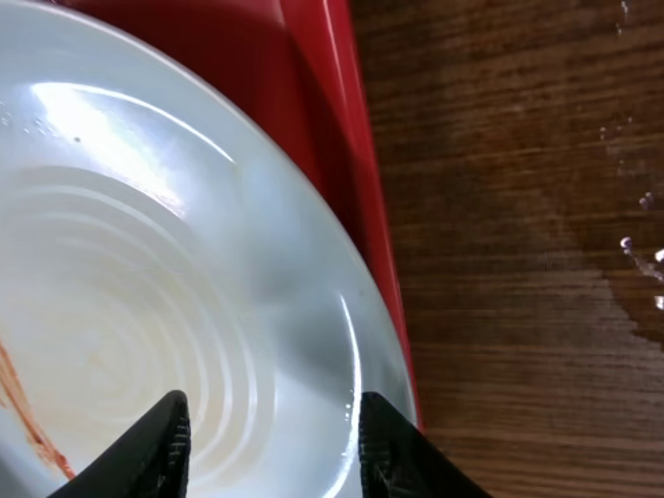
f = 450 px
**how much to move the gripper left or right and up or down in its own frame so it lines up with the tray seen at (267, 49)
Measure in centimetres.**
0.1 centimetres to the left; 7.0 centimetres up.

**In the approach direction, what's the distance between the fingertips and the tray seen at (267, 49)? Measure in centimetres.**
About 2.9 centimetres.

